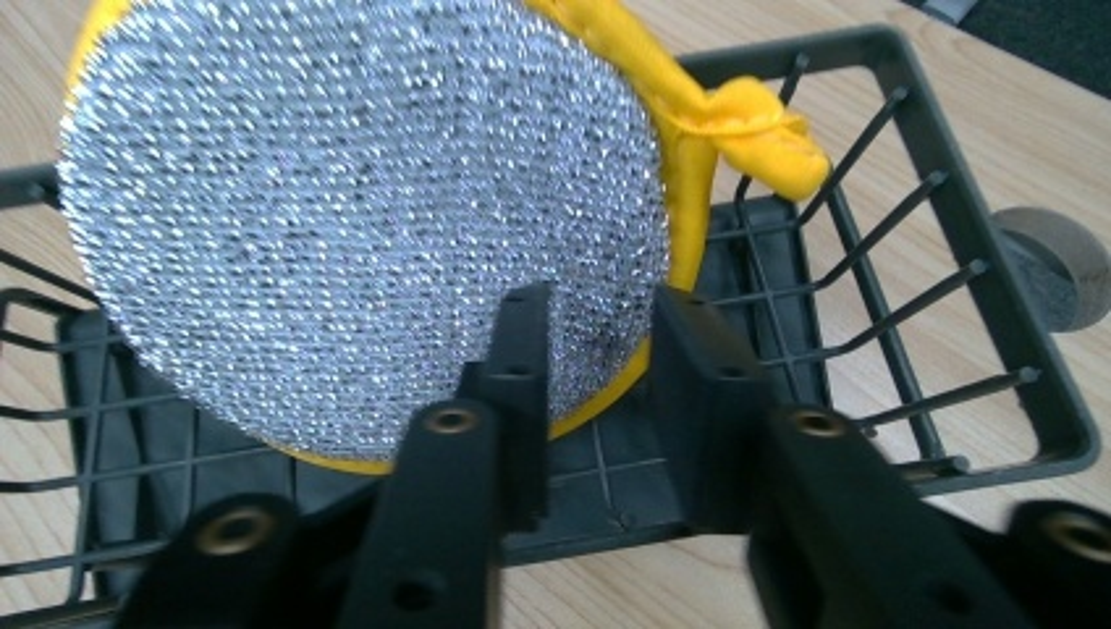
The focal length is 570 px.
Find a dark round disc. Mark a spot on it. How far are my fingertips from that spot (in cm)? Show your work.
Where the fingertips would meet: at (599, 347), depth: about 11.2 cm
Dark round disc: at (1049, 268), depth: about 22.0 cm
Ahead = object depth - fingertip depth = 22.0 - 11.2 = 10.8 cm
Right of the fingertips: about 18.4 cm
Down from the fingertips: about -2.4 cm
Total distance = sqrt(ahead^2 + right^2 + down^2) = sqrt(10.8^2 + 18.4^2 + (-2.4)^2) = 21.5 cm
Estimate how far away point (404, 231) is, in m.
0.104
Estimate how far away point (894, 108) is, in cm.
11.6
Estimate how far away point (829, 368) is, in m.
0.198
